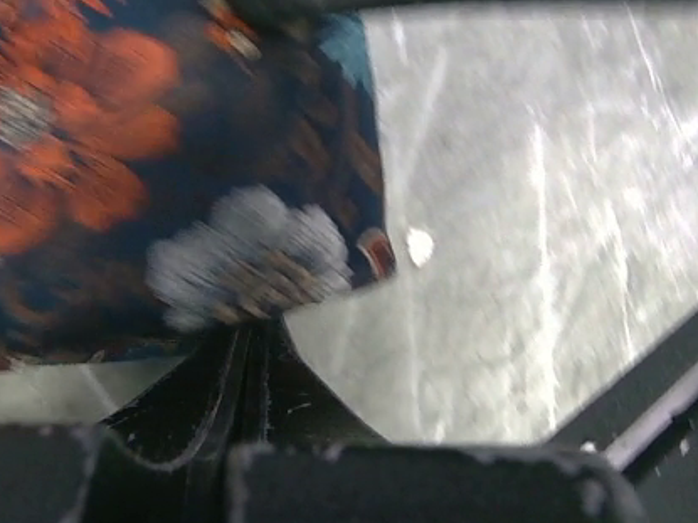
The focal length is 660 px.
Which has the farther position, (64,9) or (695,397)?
(695,397)

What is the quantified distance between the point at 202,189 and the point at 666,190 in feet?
0.662

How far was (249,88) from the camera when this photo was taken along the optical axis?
0.081 m

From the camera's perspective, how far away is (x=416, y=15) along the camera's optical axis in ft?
0.592

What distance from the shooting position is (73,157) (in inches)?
3.10

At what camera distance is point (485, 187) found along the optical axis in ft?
0.634

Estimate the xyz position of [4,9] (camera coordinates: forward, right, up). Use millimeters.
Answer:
(75, -42, 31)

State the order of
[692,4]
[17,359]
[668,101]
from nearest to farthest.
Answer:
[692,4]
[17,359]
[668,101]

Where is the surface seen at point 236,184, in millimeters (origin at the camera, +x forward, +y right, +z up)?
(83, -14, 10)

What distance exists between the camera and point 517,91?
0.200m

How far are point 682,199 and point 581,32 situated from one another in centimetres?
7.2

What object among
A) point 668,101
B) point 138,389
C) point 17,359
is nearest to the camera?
point 17,359

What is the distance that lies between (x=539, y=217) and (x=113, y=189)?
0.152 m

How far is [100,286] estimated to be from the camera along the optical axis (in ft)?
0.279

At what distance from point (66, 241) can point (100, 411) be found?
66 millimetres

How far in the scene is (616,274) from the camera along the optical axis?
0.223m

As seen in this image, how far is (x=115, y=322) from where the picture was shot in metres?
0.089

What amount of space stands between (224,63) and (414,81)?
108 millimetres

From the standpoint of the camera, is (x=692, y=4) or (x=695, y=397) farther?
(x=695, y=397)

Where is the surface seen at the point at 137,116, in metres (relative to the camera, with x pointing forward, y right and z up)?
(0.079, -0.026, 0.018)

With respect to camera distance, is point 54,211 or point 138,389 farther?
point 138,389

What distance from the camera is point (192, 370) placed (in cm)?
10.0
